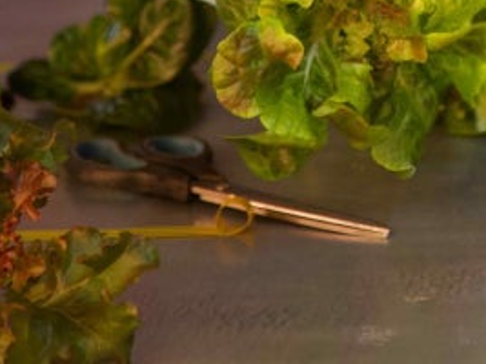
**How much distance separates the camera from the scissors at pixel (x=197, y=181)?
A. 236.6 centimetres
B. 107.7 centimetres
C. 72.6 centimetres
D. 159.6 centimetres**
D.

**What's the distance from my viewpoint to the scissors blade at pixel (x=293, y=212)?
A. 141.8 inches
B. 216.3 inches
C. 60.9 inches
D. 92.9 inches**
C.

